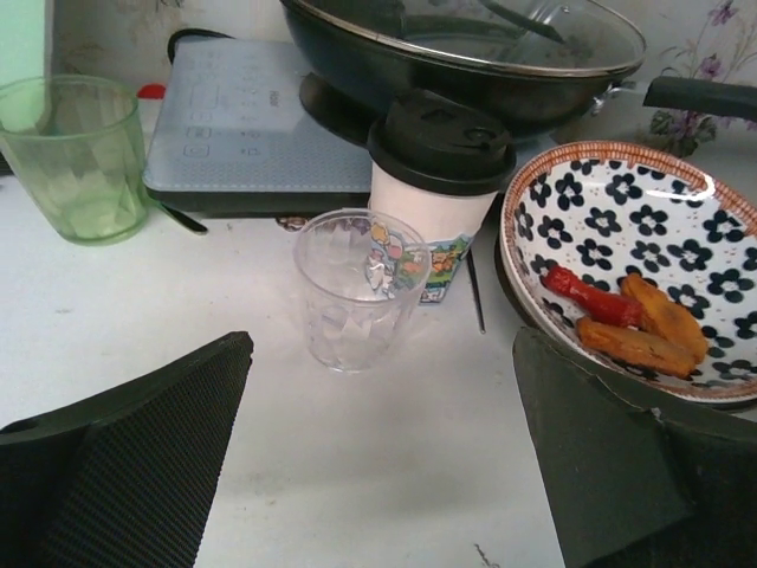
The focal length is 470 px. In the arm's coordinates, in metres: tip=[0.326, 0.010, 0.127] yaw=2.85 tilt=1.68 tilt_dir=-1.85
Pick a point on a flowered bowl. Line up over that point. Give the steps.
Flowered bowl: at (639, 226)
Where the gripper would land: (343, 495)
Offset right in the picture ≈ 0.210 m
Offset up in the picture ≈ 0.189 m
Picture right, in the arm's axes = (cos(yaw), sin(yaw)) = (cos(2.85), sin(2.85)) = (-0.958, 0.287)
Picture up, in the arm's axes = (-sin(yaw), cos(yaw)) = (-0.287, -0.958)
Move = offset right * picture right + offset up * picture up = 0.210 * (-0.958, 0.287) + 0.189 * (-0.287, -0.958) = (-0.255, -0.121) m
Goal = tip + move = (0.326, 0.010) + (-0.255, -0.121) = (0.071, -0.111) m
Distance to move = sqrt((-0.255)^2 + (-0.121)^2) = 0.282 m
Lined up before the move (within 0.02 m)? 0.282 >= 0.02, so no
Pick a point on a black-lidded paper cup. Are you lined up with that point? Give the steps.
Black-lidded paper cup: at (440, 178)
Where the gripper would land: (343, 495)
Offset right in the picture ≈ 0.037 m
Offset up in the picture ≈ 0.120 m
Picture right, in the arm's axes = (cos(yaw), sin(yaw)) = (cos(2.85), sin(2.85)) = (-0.958, 0.287)
Picture up, in the arm's axes = (-sin(yaw), cos(yaw)) = (-0.287, -0.958)
Move = offset right * picture right + offset up * picture up = 0.037 * (-0.958, 0.287) + 0.120 * (-0.287, -0.958) = (-0.070, -0.104) m
Goal = tip + move = (0.326, 0.010) + (-0.070, -0.104) = (0.256, -0.094) m
Distance to move = sqrt((-0.070)^2 + (-0.104)^2) = 0.125 m
Lined up (within 0.02 m)? 0.125 >= 0.02, so no
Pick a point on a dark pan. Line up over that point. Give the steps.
Dark pan: at (521, 98)
Where the gripper would land: (343, 495)
Offset right in the picture ≈ 0.098 m
Offset up in the picture ≈ 0.212 m
Picture right, in the arm's axes = (cos(yaw), sin(yaw)) = (cos(2.85), sin(2.85)) = (-0.958, 0.287)
Picture up, in the arm's axes = (-sin(yaw), cos(yaw)) = (-0.287, -0.958)
Move = offset right * picture right + offset up * picture up = 0.098 * (-0.958, 0.287) + 0.212 * (-0.287, -0.958) = (-0.155, -0.175) m
Goal = tip + move = (0.326, 0.010) + (-0.155, -0.175) = (0.171, -0.165) m
Distance to move = sqrt((-0.155)^2 + (-0.175)^2) = 0.234 m
Lined up before the move (within 0.02 m)? 0.234 >= 0.02, so no
